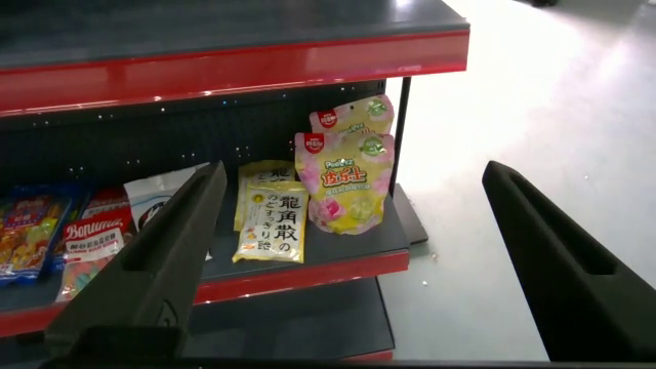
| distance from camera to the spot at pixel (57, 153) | 0.71 m |
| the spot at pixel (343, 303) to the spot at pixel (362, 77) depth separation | 0.68 m |
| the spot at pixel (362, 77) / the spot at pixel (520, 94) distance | 1.93 m |
